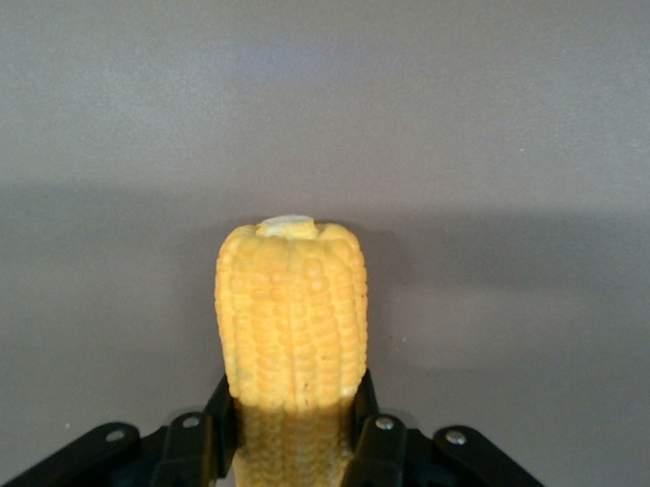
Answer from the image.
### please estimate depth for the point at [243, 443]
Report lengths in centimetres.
Roughly 13.6 cm.

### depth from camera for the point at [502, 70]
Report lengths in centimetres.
I'd say 14.3 cm.

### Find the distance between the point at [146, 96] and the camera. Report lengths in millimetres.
Depth: 152 mm.

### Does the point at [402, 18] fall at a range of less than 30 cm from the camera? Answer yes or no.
Yes.

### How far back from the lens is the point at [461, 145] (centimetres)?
It's roughly 14.9 cm from the lens.

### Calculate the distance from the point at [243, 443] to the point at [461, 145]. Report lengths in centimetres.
Roughly 13.2 cm in a straight line.

